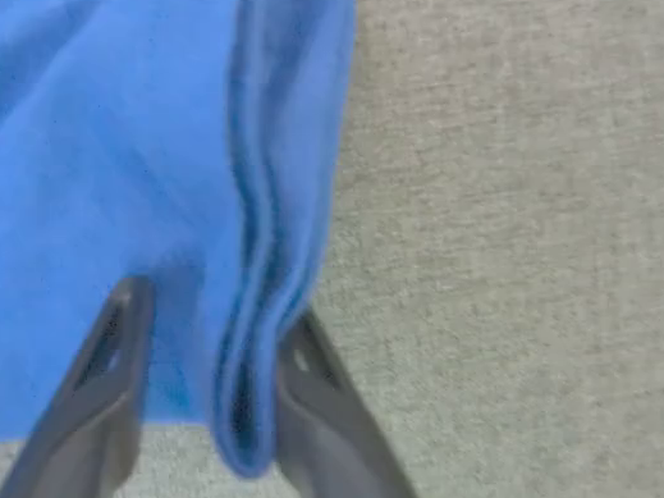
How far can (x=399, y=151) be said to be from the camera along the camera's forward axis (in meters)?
0.126

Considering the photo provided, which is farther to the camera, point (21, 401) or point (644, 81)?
point (644, 81)

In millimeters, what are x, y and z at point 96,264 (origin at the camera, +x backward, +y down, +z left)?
(-109, 3, 42)

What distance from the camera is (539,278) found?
0.442ft

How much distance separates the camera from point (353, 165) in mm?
125

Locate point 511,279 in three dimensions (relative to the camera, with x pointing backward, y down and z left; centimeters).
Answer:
(-13.3, 0.6, -3.4)

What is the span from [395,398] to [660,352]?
5.4cm

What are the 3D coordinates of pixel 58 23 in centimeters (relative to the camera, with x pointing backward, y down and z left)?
(-10.3, -4.0, 4.8)

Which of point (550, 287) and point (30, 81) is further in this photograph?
point (550, 287)

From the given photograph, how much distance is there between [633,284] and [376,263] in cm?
5.2

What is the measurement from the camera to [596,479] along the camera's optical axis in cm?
14.4

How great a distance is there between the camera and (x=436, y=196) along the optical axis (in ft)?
0.421

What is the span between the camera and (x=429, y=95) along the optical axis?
126 mm

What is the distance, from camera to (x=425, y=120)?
4.99 inches

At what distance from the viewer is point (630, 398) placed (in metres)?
0.142

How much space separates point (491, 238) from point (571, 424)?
0.138ft

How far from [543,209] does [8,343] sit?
106mm

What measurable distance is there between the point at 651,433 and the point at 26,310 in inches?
5.03

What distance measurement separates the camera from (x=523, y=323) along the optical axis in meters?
0.135

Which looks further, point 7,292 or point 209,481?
point 209,481
